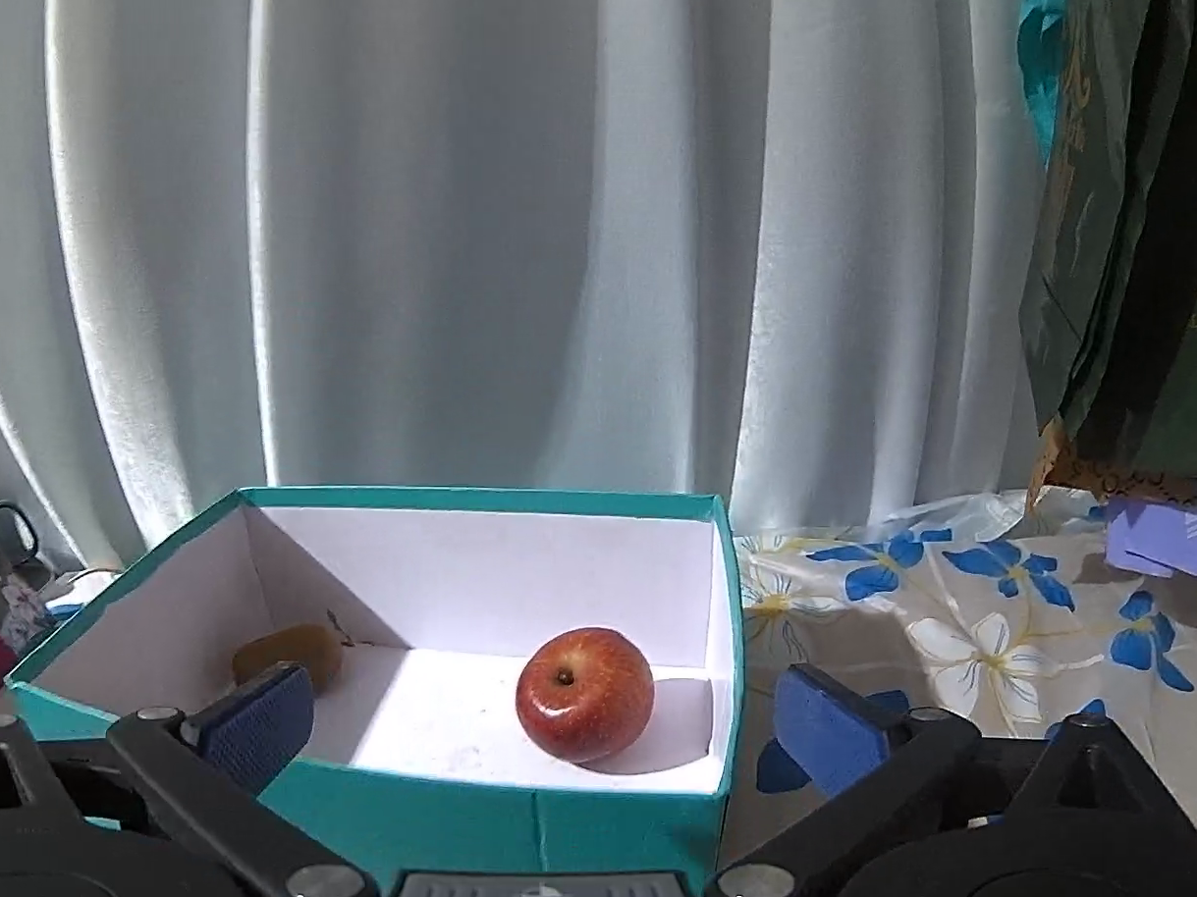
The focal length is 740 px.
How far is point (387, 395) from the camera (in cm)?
49.9
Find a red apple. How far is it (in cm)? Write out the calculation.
Pixel: (582, 696)
Endpoints: (519, 716), (650, 673)
Size in the image = sqrt((650 - 519)^2 + (716 - 673)^2) = 138 px
Actual size ≈ 6.4 cm
Depth = focal length * actual size / size in the image = 740 * 6.4 / 138 = 34.3 cm
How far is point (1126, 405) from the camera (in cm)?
30.0
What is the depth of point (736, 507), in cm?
54.9
